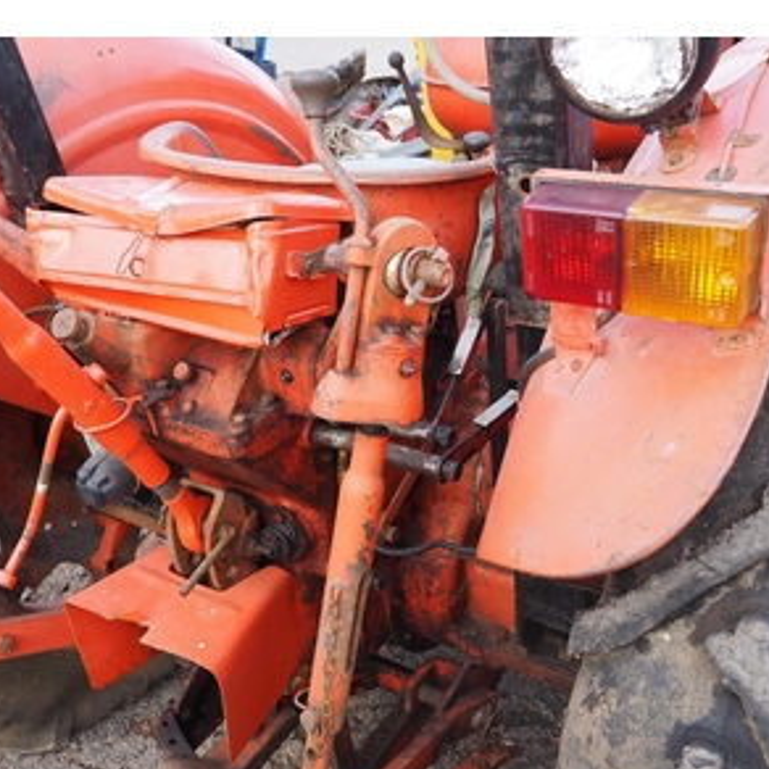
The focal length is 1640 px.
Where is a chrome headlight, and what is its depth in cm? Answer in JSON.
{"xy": [630, 75], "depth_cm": 134.8}
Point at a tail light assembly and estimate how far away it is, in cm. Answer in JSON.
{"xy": [646, 248], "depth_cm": 129.6}
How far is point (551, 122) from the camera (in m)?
1.477
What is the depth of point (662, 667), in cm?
140.7
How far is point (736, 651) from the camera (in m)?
1.358
